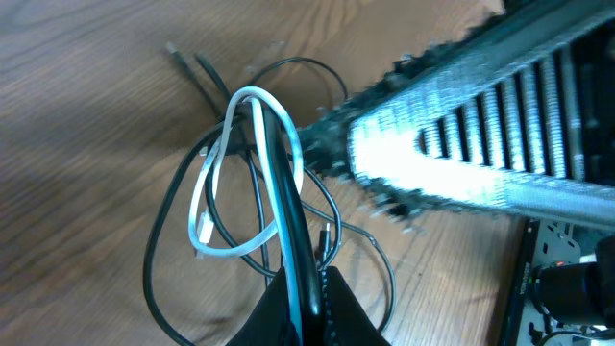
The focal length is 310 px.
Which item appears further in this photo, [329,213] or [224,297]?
[329,213]

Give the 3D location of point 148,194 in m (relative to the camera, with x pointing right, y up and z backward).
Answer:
(-0.155, -0.020, -0.299)

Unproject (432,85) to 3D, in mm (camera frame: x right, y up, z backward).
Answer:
(26, 19, -67)

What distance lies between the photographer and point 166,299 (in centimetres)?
26.9

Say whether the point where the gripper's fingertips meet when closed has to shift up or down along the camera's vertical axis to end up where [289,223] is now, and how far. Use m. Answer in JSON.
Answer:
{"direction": "up", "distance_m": 0.021}

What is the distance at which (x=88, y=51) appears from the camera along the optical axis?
0.339 meters

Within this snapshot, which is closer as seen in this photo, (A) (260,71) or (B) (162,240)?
(B) (162,240)

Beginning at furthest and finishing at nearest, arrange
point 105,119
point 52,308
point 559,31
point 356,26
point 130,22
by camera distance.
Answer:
point 356,26
point 130,22
point 105,119
point 52,308
point 559,31

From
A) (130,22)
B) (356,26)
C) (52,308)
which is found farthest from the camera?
(356,26)

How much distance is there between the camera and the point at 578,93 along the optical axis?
0.071 metres

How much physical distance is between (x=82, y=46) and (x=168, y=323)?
0.306m

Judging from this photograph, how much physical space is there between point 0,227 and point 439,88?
342 mm

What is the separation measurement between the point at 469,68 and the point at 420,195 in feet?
0.095

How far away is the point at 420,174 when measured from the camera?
0.224 feet

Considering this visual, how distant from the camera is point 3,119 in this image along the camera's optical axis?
0.935 feet

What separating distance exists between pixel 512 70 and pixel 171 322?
29.5cm

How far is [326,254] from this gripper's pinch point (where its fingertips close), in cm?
23.9

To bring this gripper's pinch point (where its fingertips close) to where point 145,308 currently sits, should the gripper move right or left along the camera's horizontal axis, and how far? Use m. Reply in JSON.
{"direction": "left", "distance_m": 0.138}

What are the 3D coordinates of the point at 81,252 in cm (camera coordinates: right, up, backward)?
(-19.4, -6.7, -26.3)

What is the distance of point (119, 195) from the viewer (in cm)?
29.1

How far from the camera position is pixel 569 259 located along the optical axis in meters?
0.407

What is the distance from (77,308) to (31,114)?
0.188 m

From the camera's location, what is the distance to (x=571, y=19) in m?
0.063

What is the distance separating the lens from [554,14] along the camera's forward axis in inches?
2.50

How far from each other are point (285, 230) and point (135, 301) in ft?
0.823

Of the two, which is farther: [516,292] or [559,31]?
[516,292]

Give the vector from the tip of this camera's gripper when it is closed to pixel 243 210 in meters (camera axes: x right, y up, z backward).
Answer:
(-0.067, -0.005, -0.227)
